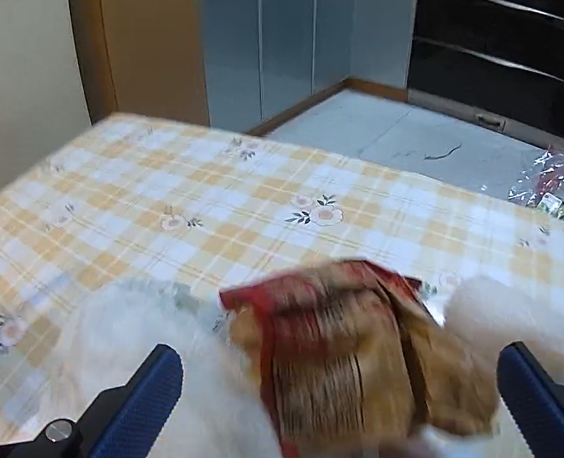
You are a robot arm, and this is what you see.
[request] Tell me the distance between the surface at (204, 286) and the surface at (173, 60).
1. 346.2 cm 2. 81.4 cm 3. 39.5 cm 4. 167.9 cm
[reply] 2
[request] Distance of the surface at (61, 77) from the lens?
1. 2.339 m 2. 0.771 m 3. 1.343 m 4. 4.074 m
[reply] 2
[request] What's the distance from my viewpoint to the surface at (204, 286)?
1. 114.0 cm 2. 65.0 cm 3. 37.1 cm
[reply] 3
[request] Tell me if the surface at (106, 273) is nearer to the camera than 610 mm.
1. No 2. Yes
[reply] 2
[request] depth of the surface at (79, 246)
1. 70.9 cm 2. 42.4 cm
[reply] 2
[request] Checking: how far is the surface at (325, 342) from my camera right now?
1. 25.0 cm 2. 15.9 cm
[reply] 2
